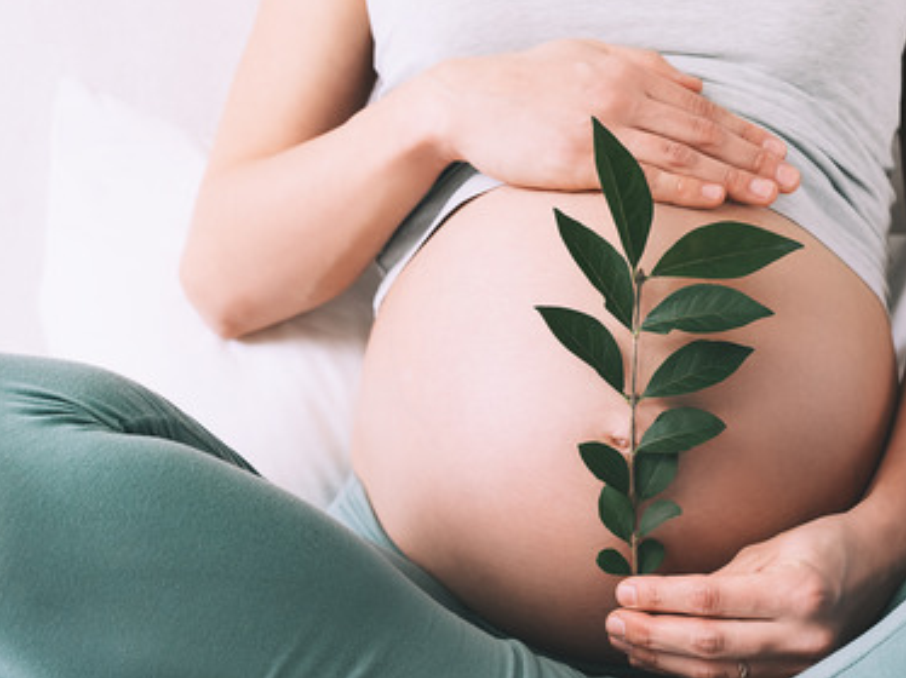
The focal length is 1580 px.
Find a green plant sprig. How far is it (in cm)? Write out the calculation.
Location: (672, 313)
Edge pixels: (618, 139), (643, 570)
Size in pixels = sqrt((643 - 618)**2 + (570 - 139)**2) = 432 px
True size ~ 22.4 cm
Distance = focal length * true size / size in pixels = 1580 * 22.4 / 432 = 81.9 cm
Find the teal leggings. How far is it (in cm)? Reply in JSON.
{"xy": [388, 652], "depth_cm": 78.3}
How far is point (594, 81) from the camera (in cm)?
94.1
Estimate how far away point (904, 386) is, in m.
1.027
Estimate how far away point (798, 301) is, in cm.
93.8
